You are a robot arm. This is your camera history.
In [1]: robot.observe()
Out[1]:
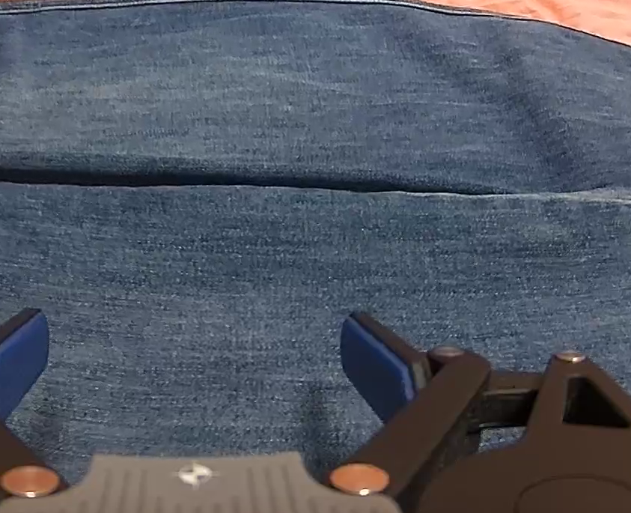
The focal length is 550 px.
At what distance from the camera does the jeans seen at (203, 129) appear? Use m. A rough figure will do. 0.28 m
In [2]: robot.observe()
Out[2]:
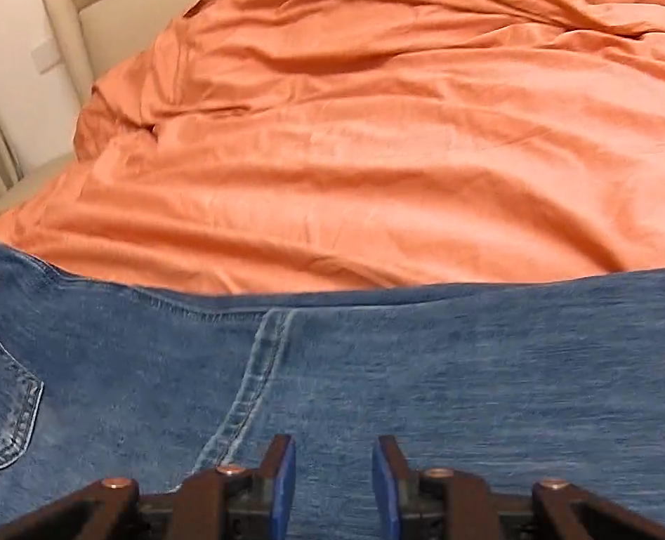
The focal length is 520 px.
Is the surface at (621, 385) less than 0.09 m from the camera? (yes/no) no
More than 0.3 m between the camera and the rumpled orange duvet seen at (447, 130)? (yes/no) yes
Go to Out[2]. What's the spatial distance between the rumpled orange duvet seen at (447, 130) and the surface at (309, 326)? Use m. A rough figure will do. 0.27 m
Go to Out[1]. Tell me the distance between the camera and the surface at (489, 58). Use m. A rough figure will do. 0.34 m
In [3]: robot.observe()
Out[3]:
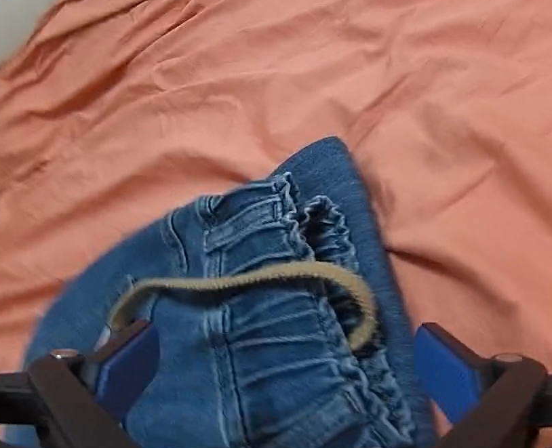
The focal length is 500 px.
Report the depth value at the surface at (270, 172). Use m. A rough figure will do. 0.36 m
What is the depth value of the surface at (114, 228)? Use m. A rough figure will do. 0.48 m
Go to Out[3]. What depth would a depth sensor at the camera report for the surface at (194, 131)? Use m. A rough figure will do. 0.49 m
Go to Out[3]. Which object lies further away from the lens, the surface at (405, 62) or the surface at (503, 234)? the surface at (405, 62)
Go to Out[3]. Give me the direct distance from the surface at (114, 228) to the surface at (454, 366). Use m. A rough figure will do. 0.42 m
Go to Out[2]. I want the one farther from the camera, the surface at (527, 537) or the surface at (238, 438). the surface at (238, 438)
